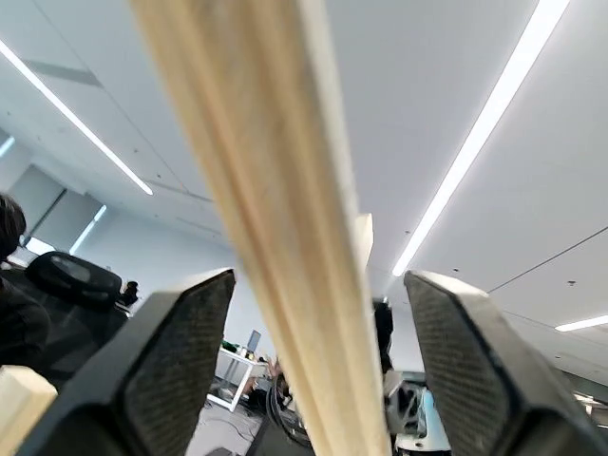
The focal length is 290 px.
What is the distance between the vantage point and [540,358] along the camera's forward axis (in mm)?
56

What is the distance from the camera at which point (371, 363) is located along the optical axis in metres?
0.10

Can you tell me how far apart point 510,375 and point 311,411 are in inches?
3.25

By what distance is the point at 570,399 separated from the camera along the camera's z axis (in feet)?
0.16

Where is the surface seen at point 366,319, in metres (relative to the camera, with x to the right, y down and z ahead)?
(0.014, 0.019, 0.078)

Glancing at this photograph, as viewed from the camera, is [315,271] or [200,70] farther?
[315,271]

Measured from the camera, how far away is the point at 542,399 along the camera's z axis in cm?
4.8

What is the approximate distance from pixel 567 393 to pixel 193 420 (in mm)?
77

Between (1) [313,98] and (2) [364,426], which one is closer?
(1) [313,98]

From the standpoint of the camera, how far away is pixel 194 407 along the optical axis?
69mm

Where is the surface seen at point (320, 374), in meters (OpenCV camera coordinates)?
(0.002, 0.040, 0.092)

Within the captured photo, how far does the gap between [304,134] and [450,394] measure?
71 millimetres

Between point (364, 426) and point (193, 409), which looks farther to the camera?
point (364, 426)

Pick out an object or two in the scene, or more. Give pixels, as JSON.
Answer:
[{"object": "long bar", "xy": [276, 218]}]

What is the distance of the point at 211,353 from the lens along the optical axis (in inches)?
3.21

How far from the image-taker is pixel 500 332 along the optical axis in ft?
0.20

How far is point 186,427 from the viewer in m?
0.07

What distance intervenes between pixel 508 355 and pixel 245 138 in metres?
0.07
